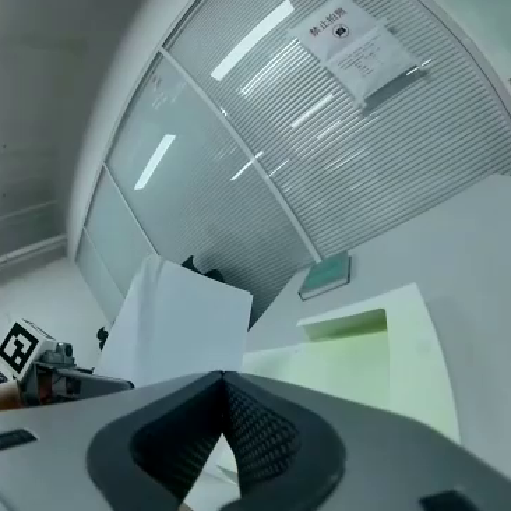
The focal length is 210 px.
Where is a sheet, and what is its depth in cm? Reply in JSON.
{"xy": [176, 324], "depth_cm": 30.1}
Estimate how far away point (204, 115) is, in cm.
104.5
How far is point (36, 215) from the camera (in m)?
2.905
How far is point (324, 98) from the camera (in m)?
0.713
